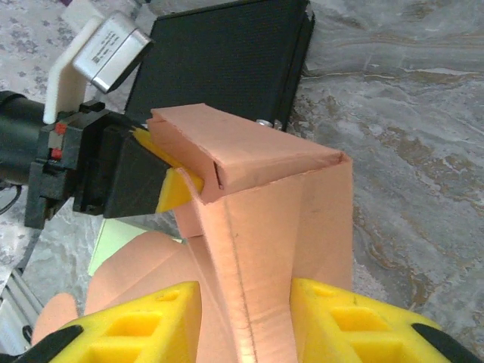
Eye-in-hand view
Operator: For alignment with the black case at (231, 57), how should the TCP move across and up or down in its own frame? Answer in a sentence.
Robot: In the wrist camera view, aligning the jaws with the black case takes a move of 2 centimetres left and 5 centimetres up.
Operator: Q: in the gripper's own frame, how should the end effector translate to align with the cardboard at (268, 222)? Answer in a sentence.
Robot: Depth aside, aligning with the cardboard at (268, 222) needs a move of 1 centimetre right and 3 centimetres up.
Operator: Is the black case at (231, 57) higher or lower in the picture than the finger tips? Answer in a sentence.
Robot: In the picture, the black case at (231, 57) appears higher than the finger tips.
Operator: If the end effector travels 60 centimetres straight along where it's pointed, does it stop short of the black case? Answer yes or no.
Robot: no
